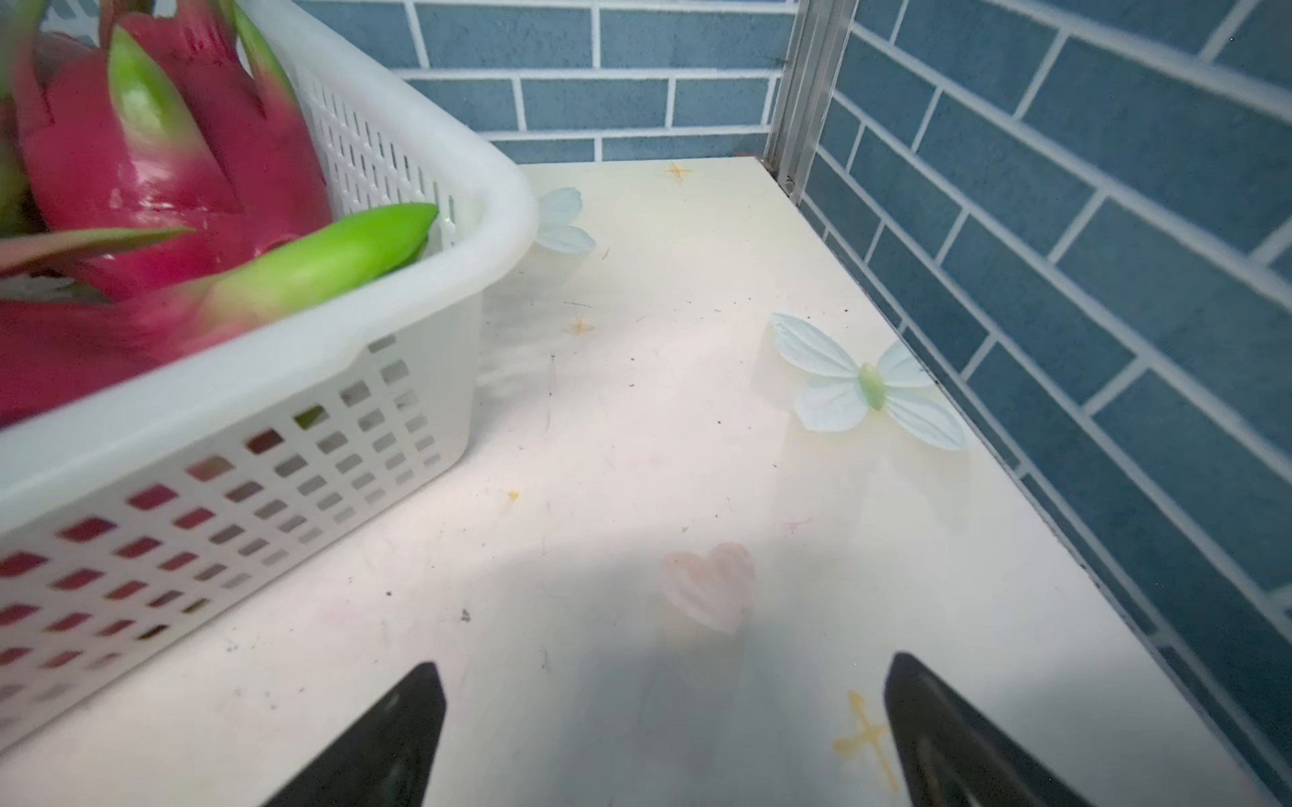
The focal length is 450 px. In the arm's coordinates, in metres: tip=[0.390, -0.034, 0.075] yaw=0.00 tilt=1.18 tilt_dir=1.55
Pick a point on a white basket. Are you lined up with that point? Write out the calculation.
White basket: pixel (172, 489)
Spot straight below the gripper: (641, 733)
Error right in the image ≈ -0.109 m
Error up in the image ≈ 0.029 m
Image right, in the arm's axes = (cos(yaw), sin(yaw)) = (cos(0.00), sin(0.00)) = (1.000, 0.000)
Image up, in the arm's axes = (-sin(yaw), cos(yaw)) = (0.000, 1.000)
Move = error right × image right + error up × image up = -0.109 × (1.000, 0.000) + 0.029 × (0.000, 1.000) = (-0.109, 0.029) m
Goal = tip + move = (0.390, -0.034) + (-0.109, 0.029) = (0.281, -0.005) m
Distance to move = √((-0.109)² + 0.029²) = 0.113 m
Lined up (within 0.02 m)? 0.113 ≥ 0.02, so no
